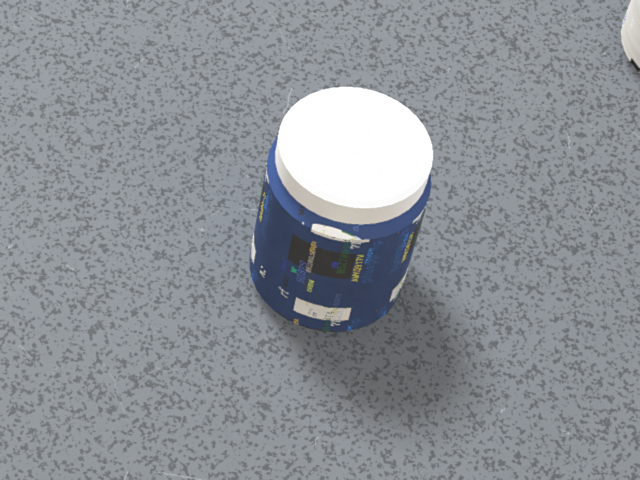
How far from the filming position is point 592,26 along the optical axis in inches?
38.37

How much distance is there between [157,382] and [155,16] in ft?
0.708

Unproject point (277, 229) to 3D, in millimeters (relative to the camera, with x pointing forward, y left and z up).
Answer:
(793, 18, 4)

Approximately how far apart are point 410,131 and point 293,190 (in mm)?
57

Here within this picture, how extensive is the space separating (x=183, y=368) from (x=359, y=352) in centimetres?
7.9

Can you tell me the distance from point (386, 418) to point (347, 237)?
0.089 meters

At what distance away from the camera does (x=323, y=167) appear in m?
0.770

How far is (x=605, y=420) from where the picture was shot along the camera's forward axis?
82.8 cm

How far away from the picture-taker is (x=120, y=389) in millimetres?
803

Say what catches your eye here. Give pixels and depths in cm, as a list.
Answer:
- jar (340, 209): 76.4 cm

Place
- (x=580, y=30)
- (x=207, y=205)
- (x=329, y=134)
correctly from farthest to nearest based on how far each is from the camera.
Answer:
(x=580, y=30)
(x=207, y=205)
(x=329, y=134)

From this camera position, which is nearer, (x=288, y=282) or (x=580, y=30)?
(x=288, y=282)

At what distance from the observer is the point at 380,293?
81.6 centimetres

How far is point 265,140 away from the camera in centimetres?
89.8

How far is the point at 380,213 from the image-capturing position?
0.768 m

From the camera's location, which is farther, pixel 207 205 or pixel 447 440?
pixel 207 205

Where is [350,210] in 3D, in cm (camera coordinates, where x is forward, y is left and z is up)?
(76.4, -1.2, 1.2)

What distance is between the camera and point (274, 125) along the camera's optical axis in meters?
0.904
